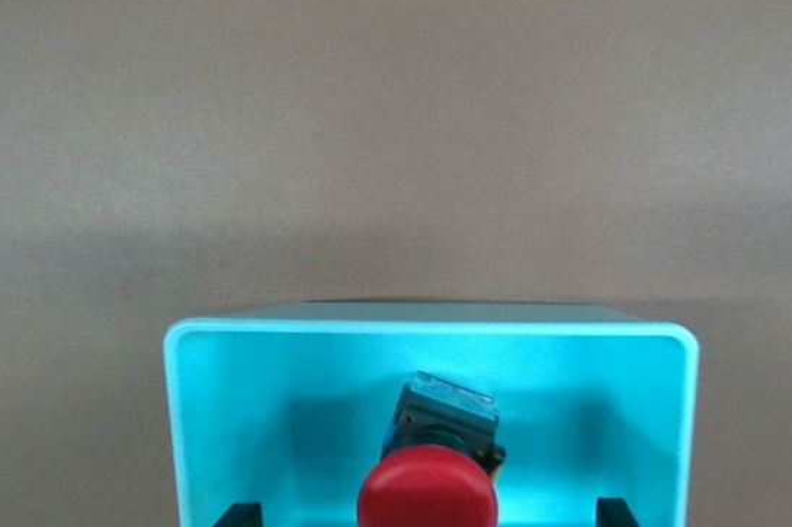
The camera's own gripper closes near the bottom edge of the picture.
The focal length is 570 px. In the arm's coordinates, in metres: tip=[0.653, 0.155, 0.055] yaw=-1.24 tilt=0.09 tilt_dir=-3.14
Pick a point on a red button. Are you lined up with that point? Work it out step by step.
Red button: pixel (426, 504)
Spot straight below the gripper: (432, 513)
Offset right in the picture ≈ 0.000 m
Offset up in the picture ≈ 0.009 m
Picture right, in the arm's axes = (cos(yaw), sin(yaw)) = (cos(-1.24), sin(-1.24)) = (0.325, -0.946)
Picture up, in the arm's axes = (-sin(yaw), cos(yaw)) = (0.946, 0.325)
Move = offset right × picture right + offset up × picture up = 0.000 × (0.325, -0.946) + 0.009 × (0.946, 0.325) = (0.009, 0.003) m
Goal = tip + move = (0.653, 0.155) + (0.009, 0.003) = (0.662, 0.158) m
Length of the move = √(0.009² + 0.003²) = 0.009 m
Lined up (within 0.02 m)? 0.009 < 0.02, so yes
